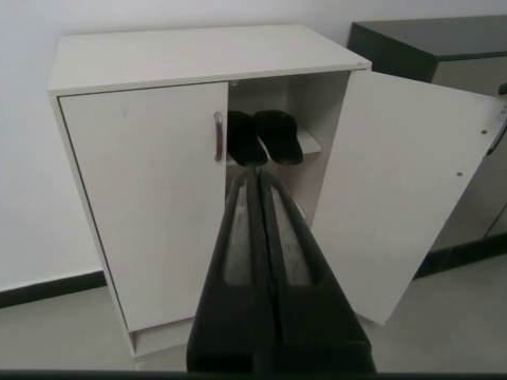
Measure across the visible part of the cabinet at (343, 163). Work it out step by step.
Actual size ≈ 69.5 cm
Endpoints: (81, 198), (490, 145)
Size in pixels = √((490 − 81)² + (198 − 145)²) = 412 px
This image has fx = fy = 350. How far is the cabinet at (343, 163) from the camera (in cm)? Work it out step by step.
Depth = focal length × actual size ÷ size in pixels = 350 × 69.5 ÷ 412 = 59.0 cm
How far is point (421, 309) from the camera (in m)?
1.23
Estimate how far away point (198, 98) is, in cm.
54.9
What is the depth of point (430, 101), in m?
0.59
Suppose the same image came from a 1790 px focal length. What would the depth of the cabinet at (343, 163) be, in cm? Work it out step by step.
Depth = focal length × actual size ÷ size in pixels = 1790 × 69.5 ÷ 412 = 302.0 cm
